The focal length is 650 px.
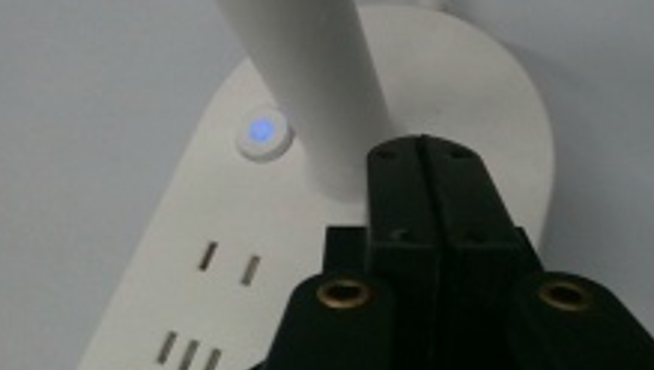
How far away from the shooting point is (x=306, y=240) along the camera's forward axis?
164mm

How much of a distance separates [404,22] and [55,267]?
0.443 ft

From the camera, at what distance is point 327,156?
0.14m

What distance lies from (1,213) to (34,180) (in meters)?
0.01

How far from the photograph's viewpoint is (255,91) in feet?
0.61

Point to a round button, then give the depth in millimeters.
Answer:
[264,132], 177 millimeters

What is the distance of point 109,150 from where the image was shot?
227 mm

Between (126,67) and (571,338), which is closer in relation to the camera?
(571,338)

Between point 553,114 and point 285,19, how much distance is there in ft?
0.39

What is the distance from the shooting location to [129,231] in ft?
0.70

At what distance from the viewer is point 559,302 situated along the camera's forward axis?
71 millimetres

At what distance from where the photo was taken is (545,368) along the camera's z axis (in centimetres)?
6.4

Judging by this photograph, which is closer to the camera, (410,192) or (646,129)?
(410,192)

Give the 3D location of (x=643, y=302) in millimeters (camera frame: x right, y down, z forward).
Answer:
(83, 31, 168)

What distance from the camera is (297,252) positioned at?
164mm

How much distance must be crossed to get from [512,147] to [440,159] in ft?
0.21

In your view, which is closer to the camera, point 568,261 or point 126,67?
point 568,261

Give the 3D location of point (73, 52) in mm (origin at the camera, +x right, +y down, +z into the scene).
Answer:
(-97, -51, 248)
